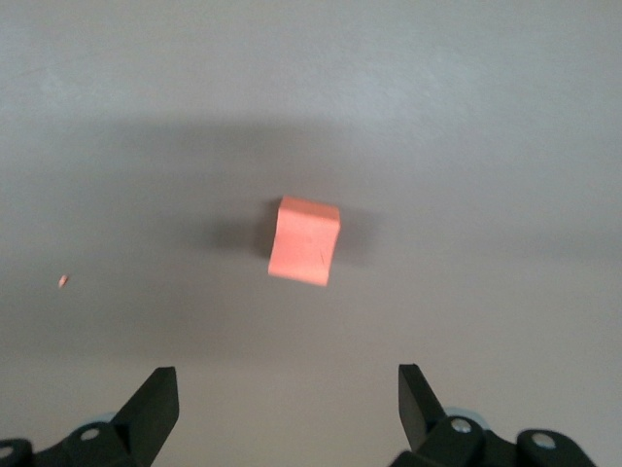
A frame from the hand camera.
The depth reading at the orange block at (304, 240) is 35.6 centimetres.
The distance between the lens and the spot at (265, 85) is 37.0 centimetres.
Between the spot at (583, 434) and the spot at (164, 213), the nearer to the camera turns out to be the spot at (164, 213).
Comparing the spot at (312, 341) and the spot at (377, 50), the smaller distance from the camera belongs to the spot at (377, 50).
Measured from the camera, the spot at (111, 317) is 45.5 centimetres away.
